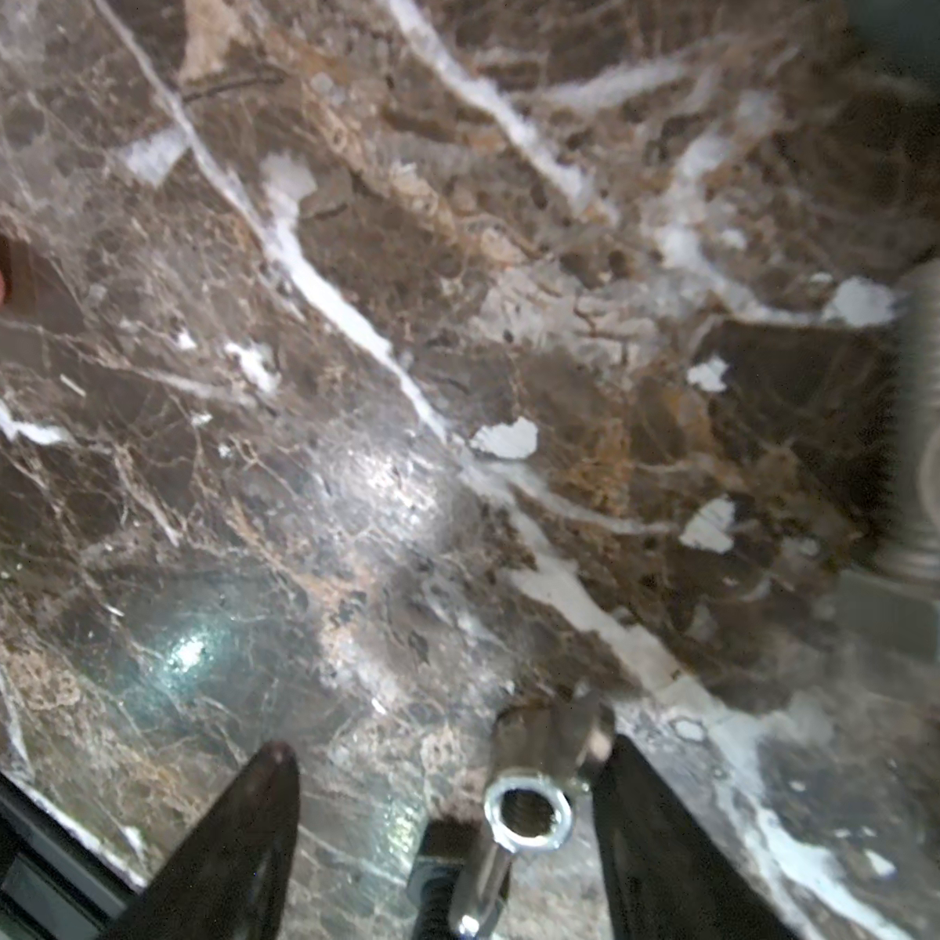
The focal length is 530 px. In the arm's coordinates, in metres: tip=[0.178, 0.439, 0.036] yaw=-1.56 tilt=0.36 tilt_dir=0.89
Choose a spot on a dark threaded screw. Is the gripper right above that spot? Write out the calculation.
Dark threaded screw: at (439, 886)
Spot straight below the gripper: (470, 689)
Gap right in the picture ~ -0.004 m
Gap up in the picture ~ -0.042 m
Picture right, in the arm's axes = (cos(yaw), sin(yaw)) = (cos(-1.56), sin(-1.56)) = (0.011, -1.000)
Picture up, in the arm's axes = (-sin(yaw), cos(yaw)) = (1.000, 0.011)
Move = gap right * picture right + gap up * picture up = -0.004 * (0.011, -1.000) + (-0.042) * (1.000, 0.011) = (-0.042, 0.004) m
Goal = tip + move = (0.178, 0.439) + (-0.042, 0.004) = (0.136, 0.443) m
Distance to move = sqrt((-0.042)**2 + 0.004**2) = 0.042 m
Lined up (within 0.02 m)? 0.042 >= 0.02, so no
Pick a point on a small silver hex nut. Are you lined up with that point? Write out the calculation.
Small silver hex nut: at (529, 815)
Spot straight below the gripper: (470, 689)
Gap right in the picture ~ 0.015 m
Gap up in the picture ~ -0.013 m
Picture right, in the arm's axes = (cos(yaw), sin(yaw)) = (cos(-1.56), sin(-1.56)) = (0.011, -1.000)
Picture up, in the arm's axes = (-sin(yaw), cos(yaw)) = (1.000, 0.011)
Move = gap right * picture right + gap up * picture up = 0.015 * (0.011, -1.000) + (-0.013) * (1.000, 0.011) = (-0.013, -0.015) m
Goal = tip + move = (0.178, 0.439) + (-0.013, -0.015) = (0.165, 0.424) m
Distance to move = sqrt((-0.013)**2 + (-0.015)**2) = 0.01985 m
Lined up (within 0.02 m)? 0.01985 < 0.02, so yes
